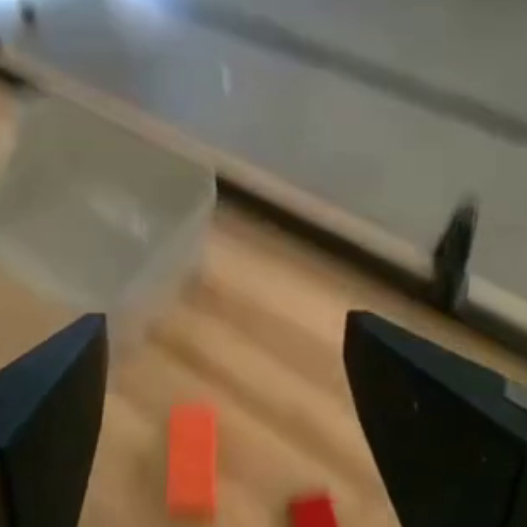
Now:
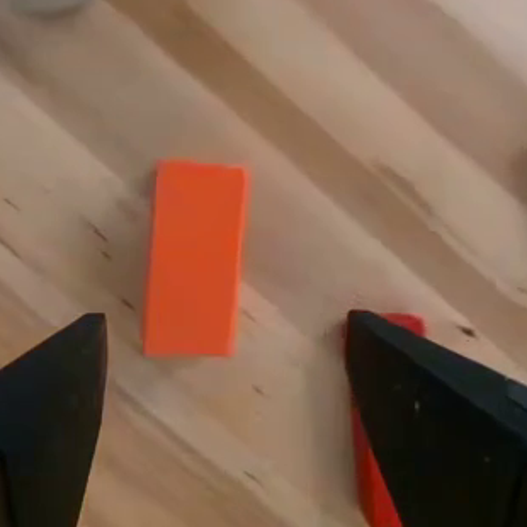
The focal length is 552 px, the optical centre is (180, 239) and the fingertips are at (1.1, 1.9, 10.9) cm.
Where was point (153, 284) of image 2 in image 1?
[170, 470]
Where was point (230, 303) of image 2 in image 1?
[213, 478]
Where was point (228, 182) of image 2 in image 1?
[205, 413]
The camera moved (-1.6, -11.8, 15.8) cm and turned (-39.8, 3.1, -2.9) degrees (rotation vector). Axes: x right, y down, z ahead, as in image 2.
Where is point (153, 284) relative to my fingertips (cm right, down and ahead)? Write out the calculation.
In image 1: (170, 470)
Lens distortion: small
With the camera's turn undone = (170, 470) rotated by (39.8, -3.1, 2.9) degrees = (138, 68)
Disparity in y = 68 − 284 = -216 px
Pixels from centre = 68 − 239 = -171 px
Depth = (focal length × move down − pixels from centre × move ahead) / disparity = (552 × (-11.8) − (-171) × 15.8) / (-216) = (-6513.6 − (-2701.8)) / (-216) = -3811.8 / (-216) = 17.6 cm
Right of the camera = (x − centre x) × depth / focal length = (153 − 180) × 17.6 / 552 = -0.9 cm
Down from the camera = (y − centre y) × depth / focal length = (284 − 239) × 17.6 / 552 = 1.4 cm
Offset = (right, down, depth) − fingertips = (-0.9, 1.4, 17.6) − (1.1, 1.9, 10.9) = (-2.0, -0.5, 6.7) cm
Would the fingertips close on that exact spot? no
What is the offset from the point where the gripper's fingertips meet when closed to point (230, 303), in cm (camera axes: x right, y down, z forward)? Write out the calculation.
In image 1: (213, 478)
Lens distortion: small
With the camera's turn undone = (213, 478) rotated by (39.8, -3.1, 2.9) degrees = (179, 77)
Disparity in y = 77 − 303 = -226 px
Pixels from centre = 77 − 239 = -162 px
Depth = (focal length × move down − pixels from centre × move ahead) / disparity = (552 × (-11.8) − (-162) × 15.8) / (-226) = (-6513.6 − (-2559.6)) / (-226) = -3954 / (-226) = 17.5 cm
Right of the camera = (x − centre x) × depth / focal length = (230 − 180) × 17.5 / 552 = 1.6 cm
Down from the camera = (y − centre y) × depth / focal length = (303 − 239) × 17.5 / 552 = 2.0 cm
Offset = (right, down, depth) − fingertips = (1.6, 2.0, 17.5) − (1.1, 1.9, 10.9) = (0.5, 0.1, 6.6) cm
Would the fingertips close on that exact spot? no
